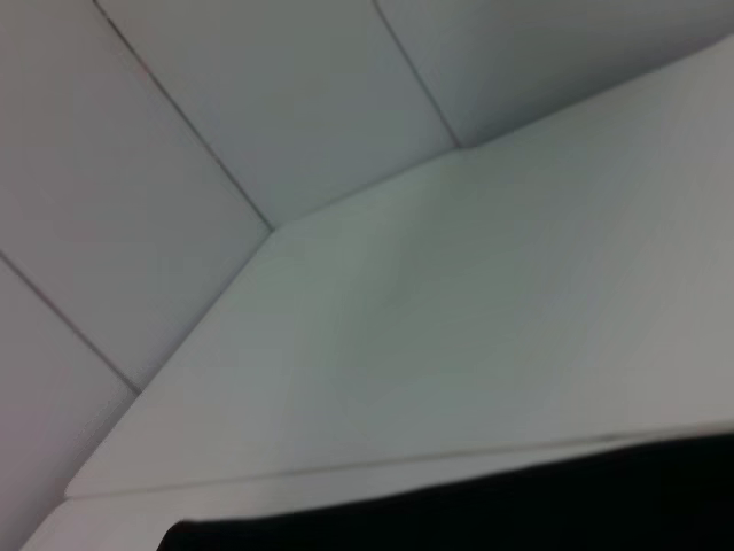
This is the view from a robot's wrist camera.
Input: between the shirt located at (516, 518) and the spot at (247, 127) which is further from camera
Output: the spot at (247, 127)
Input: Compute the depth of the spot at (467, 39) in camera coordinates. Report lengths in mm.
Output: 864 mm
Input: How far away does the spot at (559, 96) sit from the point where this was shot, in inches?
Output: 34.5 in
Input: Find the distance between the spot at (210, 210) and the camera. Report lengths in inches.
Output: 43.7 in
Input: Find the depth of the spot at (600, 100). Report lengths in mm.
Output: 834 mm
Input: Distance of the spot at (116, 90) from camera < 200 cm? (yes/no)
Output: yes
